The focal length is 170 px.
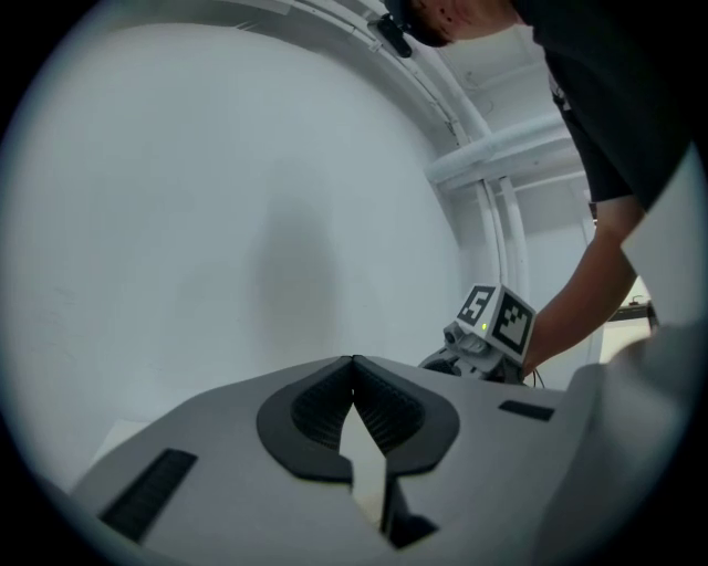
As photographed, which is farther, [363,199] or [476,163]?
[476,163]

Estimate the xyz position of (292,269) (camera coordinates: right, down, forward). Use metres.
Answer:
(-0.166, -0.034, 0.439)

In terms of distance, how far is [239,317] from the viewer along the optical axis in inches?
13.52

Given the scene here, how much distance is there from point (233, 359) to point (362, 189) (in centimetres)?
71.2

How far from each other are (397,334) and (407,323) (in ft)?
0.28

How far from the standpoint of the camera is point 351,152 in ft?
2.00

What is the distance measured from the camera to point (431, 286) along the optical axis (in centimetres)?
90.5

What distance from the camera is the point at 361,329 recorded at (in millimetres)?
567

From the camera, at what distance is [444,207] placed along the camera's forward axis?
3.805ft

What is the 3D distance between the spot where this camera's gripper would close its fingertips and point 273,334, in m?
0.36

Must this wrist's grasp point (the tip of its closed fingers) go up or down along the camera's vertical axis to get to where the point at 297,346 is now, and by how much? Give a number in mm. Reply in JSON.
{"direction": "down", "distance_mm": 124}

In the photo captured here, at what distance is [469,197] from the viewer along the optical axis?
1.20 metres

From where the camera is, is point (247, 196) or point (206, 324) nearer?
point (206, 324)

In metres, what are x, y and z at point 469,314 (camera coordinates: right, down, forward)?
(0.146, 0.041, 0.183)

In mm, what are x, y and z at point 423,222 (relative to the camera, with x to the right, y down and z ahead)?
(406, -347, 907)

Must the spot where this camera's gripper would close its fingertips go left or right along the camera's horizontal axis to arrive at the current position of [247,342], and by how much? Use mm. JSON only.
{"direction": "left", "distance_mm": 262}

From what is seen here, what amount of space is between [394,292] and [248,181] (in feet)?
2.11

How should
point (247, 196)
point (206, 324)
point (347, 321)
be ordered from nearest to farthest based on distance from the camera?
point (206, 324) < point (247, 196) < point (347, 321)

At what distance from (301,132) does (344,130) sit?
0.24m

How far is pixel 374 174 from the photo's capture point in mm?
684

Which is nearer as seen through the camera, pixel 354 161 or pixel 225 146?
pixel 225 146

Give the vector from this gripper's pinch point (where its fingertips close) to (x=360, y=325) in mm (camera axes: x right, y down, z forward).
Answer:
(14, 99, 457)

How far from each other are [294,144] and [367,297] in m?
0.60

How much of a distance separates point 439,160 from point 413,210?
55.7cm

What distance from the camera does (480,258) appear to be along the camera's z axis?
1.18 m

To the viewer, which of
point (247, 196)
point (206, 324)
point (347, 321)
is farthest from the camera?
point (347, 321)

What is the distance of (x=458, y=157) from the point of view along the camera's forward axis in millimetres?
849
